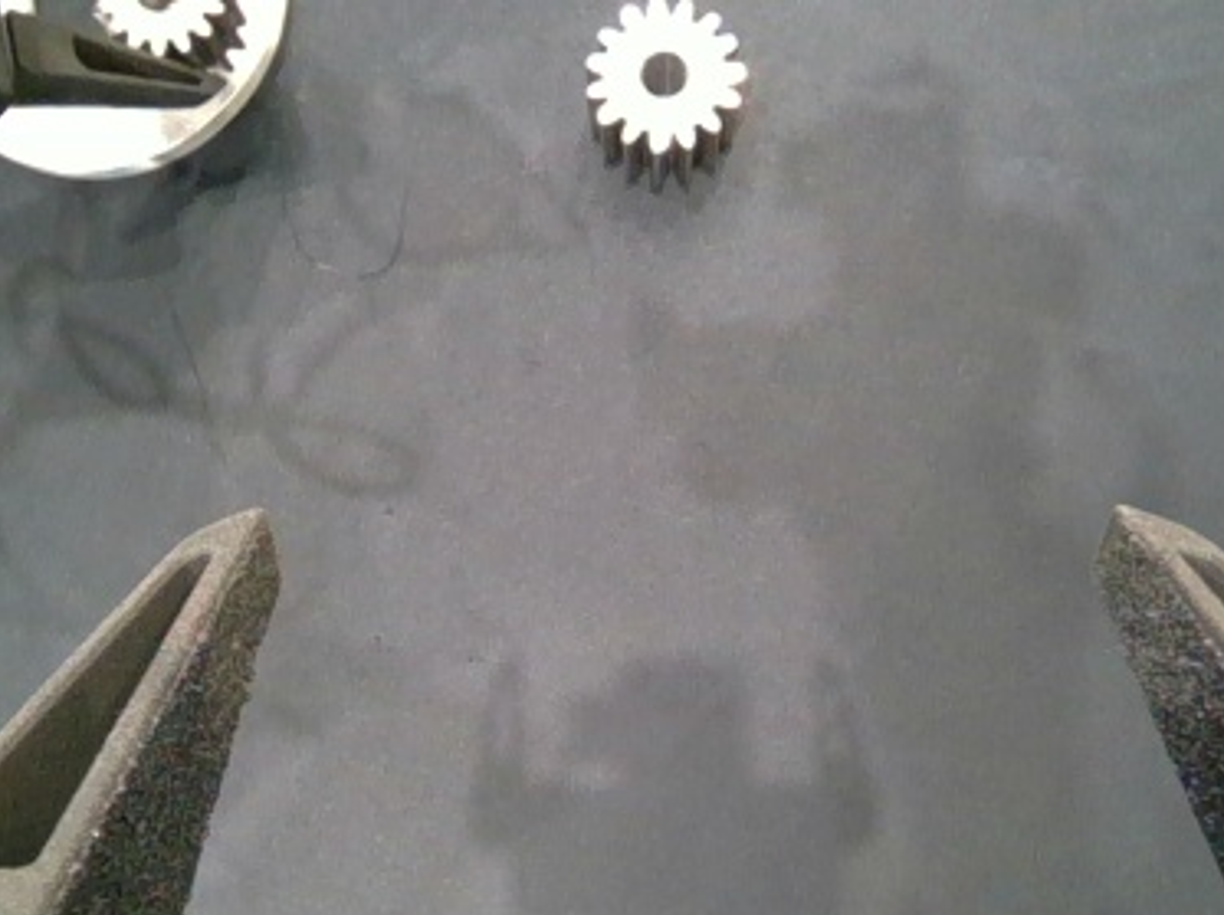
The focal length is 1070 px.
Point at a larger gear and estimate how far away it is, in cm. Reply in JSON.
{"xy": [664, 70], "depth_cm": 34.1}
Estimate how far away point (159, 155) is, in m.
0.368
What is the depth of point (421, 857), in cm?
35.9
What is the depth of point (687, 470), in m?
0.357
